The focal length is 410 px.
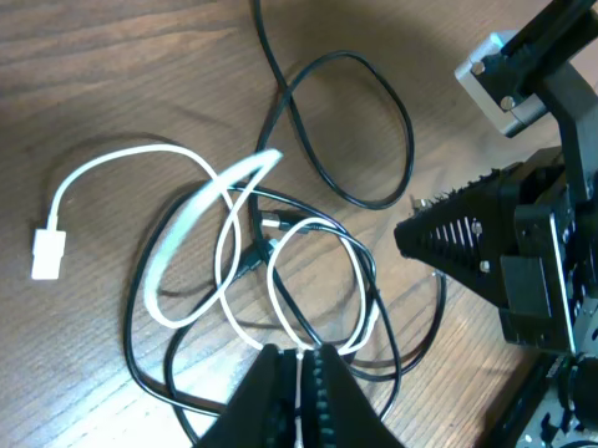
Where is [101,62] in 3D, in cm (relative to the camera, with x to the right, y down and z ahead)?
(-12.1, -9.9, 24.7)

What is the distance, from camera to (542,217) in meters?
0.146

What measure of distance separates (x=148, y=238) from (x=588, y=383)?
14.76 inches

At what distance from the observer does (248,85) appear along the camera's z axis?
0.957ft

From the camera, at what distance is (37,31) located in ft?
0.764

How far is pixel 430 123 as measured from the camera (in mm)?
372

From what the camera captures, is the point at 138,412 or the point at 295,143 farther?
the point at 295,143

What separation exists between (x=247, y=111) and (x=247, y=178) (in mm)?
49

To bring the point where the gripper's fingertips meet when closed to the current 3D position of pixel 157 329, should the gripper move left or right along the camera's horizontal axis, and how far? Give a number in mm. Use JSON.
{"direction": "left", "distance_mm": 83}

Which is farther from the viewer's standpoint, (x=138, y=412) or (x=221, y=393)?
(x=221, y=393)

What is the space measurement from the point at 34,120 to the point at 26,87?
1.9cm

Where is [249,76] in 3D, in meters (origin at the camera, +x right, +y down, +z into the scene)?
(-0.036, -0.107, 0.293)

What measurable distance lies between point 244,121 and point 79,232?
0.425 ft

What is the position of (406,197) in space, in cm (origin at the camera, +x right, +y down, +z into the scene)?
(9.2, -2.3, 34.5)

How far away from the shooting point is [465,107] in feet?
1.308

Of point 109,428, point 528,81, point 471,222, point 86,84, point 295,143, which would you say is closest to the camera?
point 528,81

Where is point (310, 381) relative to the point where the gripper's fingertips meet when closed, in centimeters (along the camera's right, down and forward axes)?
(0.3, -0.2, -1.5)

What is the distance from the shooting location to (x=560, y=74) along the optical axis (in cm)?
15.5

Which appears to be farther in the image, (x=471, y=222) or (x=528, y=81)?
(x=471, y=222)

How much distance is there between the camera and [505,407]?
0.360 m

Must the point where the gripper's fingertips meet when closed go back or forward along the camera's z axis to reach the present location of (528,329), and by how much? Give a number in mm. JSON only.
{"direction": "forward", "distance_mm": 70}

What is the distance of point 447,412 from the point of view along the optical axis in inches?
12.97

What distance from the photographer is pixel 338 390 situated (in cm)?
7.0

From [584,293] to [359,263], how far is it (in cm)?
16.5

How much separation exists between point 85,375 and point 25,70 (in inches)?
6.86

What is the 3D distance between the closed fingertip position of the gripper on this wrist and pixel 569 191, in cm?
13.2

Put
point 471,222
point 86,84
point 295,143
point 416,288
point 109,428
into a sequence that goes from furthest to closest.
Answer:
point 416,288
point 295,143
point 86,84
point 109,428
point 471,222
